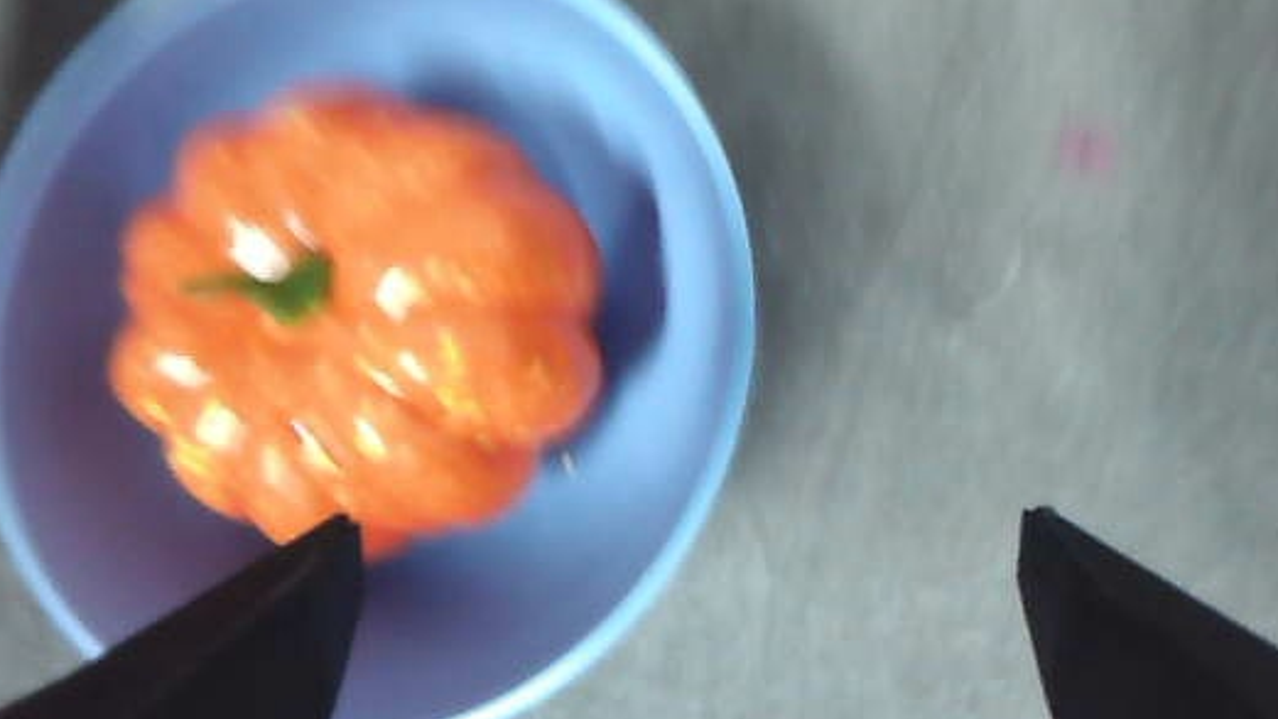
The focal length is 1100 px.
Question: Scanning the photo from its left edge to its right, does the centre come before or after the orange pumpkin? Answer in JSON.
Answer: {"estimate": "after"}

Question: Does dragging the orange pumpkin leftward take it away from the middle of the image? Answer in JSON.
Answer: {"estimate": "yes"}

